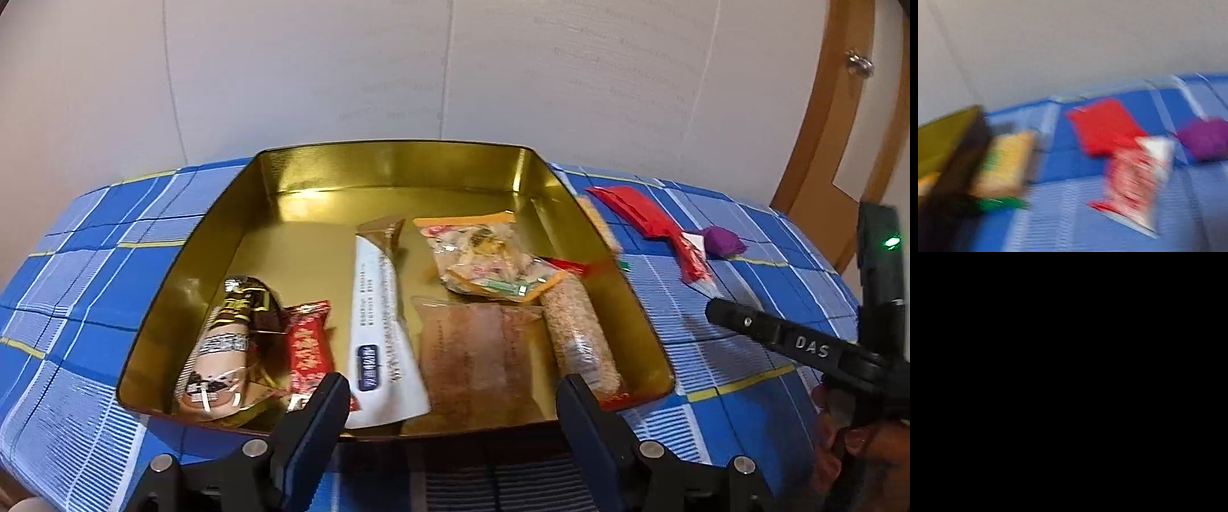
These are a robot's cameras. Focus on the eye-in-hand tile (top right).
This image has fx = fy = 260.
Is the crinkly red-and-white packet near (1136, 181) more distant from the camera than 7.8 cm?
Yes
Is the separation between point (1104, 5) and the camera under 10 cm?
No
how far behind point (943, 170), depth-wise, is point (1145, 67), in centimeters? Round it. Digits only.
20
How far is the crinkly red-and-white packet near (1136, 181) from point (974, 147), in centimeters? Round it. Digits only.
16
How much distance lies between point (987, 125) and point (1104, 5), point to point, in centimeters? Round it. Digits only.
24
Estimate how far from the lens point (1147, 165) is. [centimeters] Round it. Digits only.
18
what depth is point (974, 147) at
[centimeters] Round it. Digits only.
24
Check whether the distance from the camera to point (987, 125) is below 19 cm.
No
